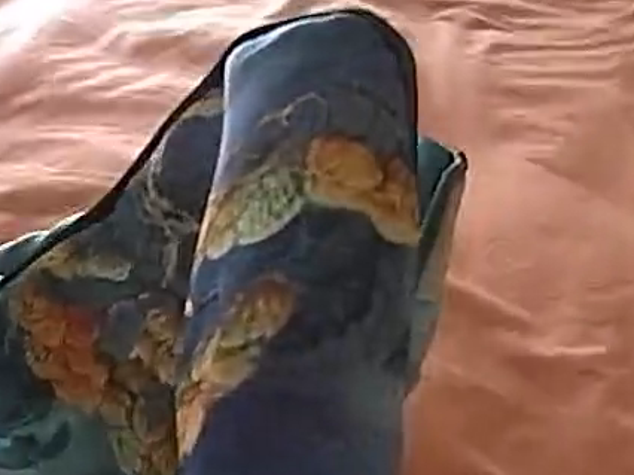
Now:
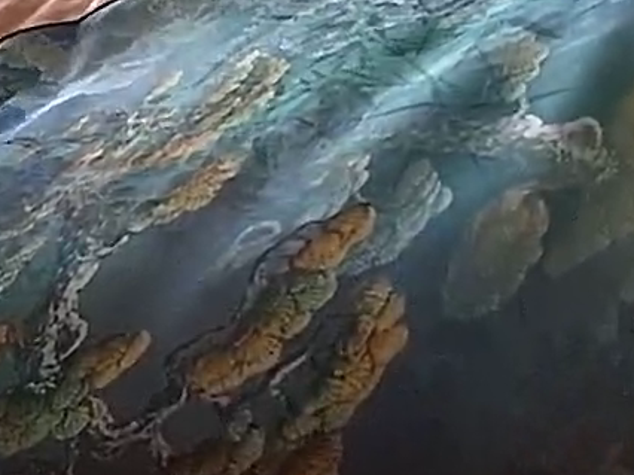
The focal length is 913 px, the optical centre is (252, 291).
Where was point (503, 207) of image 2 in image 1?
out of view
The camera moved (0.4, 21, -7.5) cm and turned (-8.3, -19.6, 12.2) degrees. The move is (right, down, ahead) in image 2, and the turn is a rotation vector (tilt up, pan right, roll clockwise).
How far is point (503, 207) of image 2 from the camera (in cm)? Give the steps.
Same point in image 1: out of view, so can't triangulate
Depth ≈ 18.7 cm
